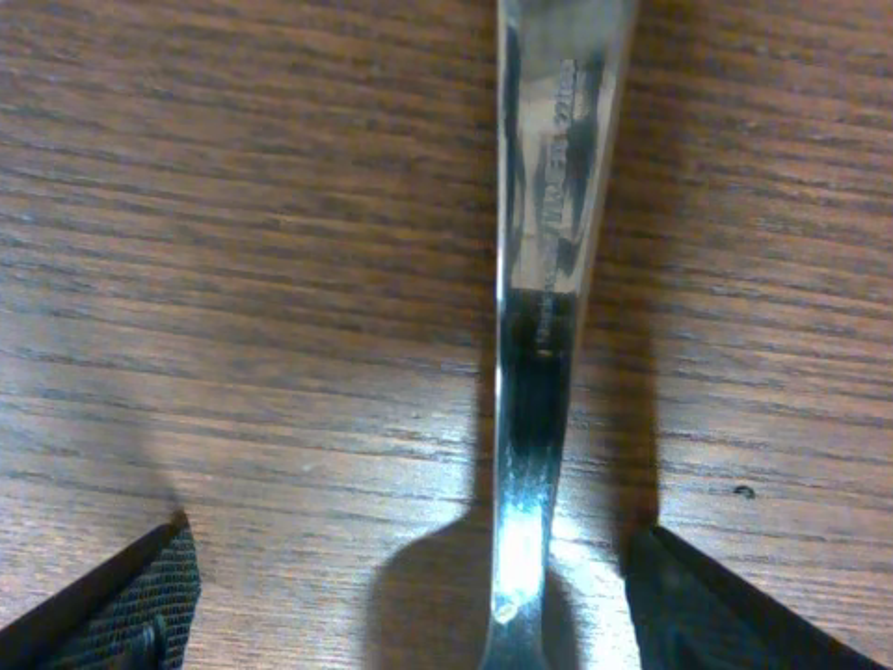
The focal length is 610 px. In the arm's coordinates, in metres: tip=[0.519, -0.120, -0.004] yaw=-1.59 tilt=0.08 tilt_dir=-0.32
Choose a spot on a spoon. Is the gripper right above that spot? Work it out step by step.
Spoon: pixel (562, 36)
Going straight down, the gripper lands at: (404, 545)
Error right in the image ≈ 0.018 m
Error up in the image ≈ 0.074 m
Image right, in the arm's axes = (cos(yaw), sin(yaw)) = (cos(-1.59), sin(-1.59)) = (-0.019, -1.000)
Image up, in the arm's axes = (-sin(yaw), cos(yaw)) = (1.000, -0.019)
Move = error right × image right + error up × image up = 0.018 × (-0.019, -1.000) + 0.074 × (1.000, -0.019) = (0.074, -0.019) m
Target = tip + move = (0.519, -0.120) + (0.074, -0.019) = (0.593, -0.139) m
Distance to move = √(0.074² + (-0.019)²) = 0.076 m
Lined up (within 0.02 m)? 0.076 ≥ 0.02, so no
